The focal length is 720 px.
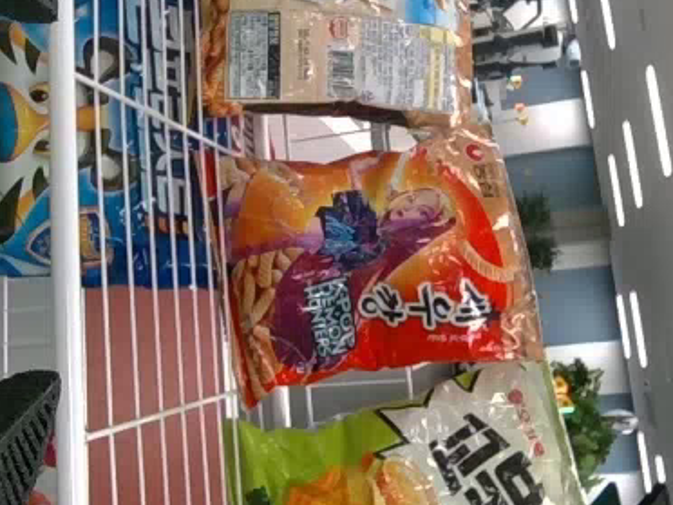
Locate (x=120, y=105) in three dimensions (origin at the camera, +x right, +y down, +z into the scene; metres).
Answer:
(-0.158, -0.108, 0.514)

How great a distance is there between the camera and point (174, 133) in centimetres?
52.2

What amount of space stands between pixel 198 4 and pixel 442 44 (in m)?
0.173

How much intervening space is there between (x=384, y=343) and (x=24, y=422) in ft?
1.188

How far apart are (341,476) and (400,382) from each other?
7.9cm

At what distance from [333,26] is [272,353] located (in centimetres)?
22.1

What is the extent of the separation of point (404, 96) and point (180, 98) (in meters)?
0.166

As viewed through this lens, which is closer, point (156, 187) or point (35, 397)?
point (35, 397)

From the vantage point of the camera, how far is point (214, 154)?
0.486 meters

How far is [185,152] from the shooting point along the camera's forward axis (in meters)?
0.515

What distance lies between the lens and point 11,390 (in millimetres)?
136

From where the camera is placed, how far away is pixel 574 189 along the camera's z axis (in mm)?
7754

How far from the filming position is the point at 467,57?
20.68 inches

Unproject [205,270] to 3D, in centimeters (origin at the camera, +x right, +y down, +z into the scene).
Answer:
(-9.5, 1.2, 52.3)

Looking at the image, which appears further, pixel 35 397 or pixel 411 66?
pixel 411 66

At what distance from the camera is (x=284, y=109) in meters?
0.482

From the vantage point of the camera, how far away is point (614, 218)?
771.4 centimetres

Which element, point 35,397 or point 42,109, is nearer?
point 35,397

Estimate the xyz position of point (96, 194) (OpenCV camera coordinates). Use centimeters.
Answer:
(-16.9, -4.1, 50.0)

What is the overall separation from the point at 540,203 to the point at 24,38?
7.753 m

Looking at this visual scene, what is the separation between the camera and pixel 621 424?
25.188 ft
